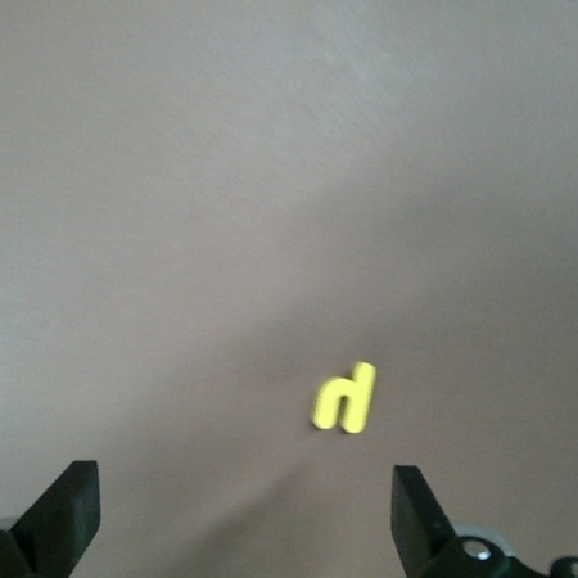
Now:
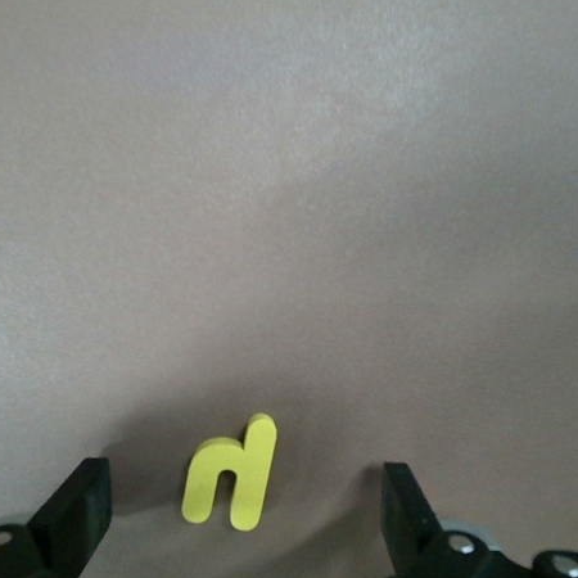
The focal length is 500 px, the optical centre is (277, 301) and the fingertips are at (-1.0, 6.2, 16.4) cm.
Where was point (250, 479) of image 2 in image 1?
[359, 401]
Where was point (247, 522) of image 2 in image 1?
[357, 427]
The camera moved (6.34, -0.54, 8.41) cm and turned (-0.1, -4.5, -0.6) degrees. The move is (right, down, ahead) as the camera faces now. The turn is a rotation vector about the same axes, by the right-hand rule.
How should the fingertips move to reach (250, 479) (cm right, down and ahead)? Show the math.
In image 1: (359, 401)
Lens distortion: small
With the camera's turn undone = (359, 401) rotated by (0.1, 4.5, 0.6) degrees = (399, 403)
Parallax in x = 399 - 250 = 149 px
Pixels from centre = 399 - 277 = 122 px
Depth = (focal length × move right - pixels from centre × move ahead) / parallax = (500 × 6.34 - 122 × 8.41) / 149 = (3170 - 1026.02) / 149 = 2143.98 / 149 = 14.4 cm
Right of the camera = (x - centre x) × depth / focal length = (250 - 277) × 14.4 / 500 = -0.8 cm
Down from the camera = (y - centre y) × depth / focal length = (479 - 301) × 14.4 / 500 = 5.1 cm
From the fingertips = (right, down, depth) - fingertips = (-0.8, 5.1, 14.4) - (-1.0, 6.2, 16.4) = (0.2, -1.1, -2.0) cm
Between the fingers? maybe
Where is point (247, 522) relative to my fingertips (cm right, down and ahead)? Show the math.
In image 1: (357, 427)
Lens distortion: small
With the camera's turn undone = (357, 427) rotated by (0.1, 4.5, 0.6) degrees = (396, 429)
Parallax in x = 396 - 247 = 149 px
Pixels from centre = 396 - 277 = 119 px
Depth = (focal length × move right - pixels from centre × move ahead) / parallax = (500 × 6.34 - 119 × 8.41) / 149 = (3170 - 1000.79) / 149 = 2169.21 / 149 = 14.6 cm
Right of the camera = (x - centre x) × depth / focal length = (247 - 277) × 14.6 / 500 = -0.9 cm
Down from the camera = (y - centre y) × depth / focal length = (522 - 301) × 14.6 / 500 = 6.5 cm
From the fingertips = (right, down, depth) - fingertips = (-0.9, 6.5, 14.6) - (-1.0, 6.2, 16.4) = (0.1, 0.3, -1.8) cm
Between the fingers? yes
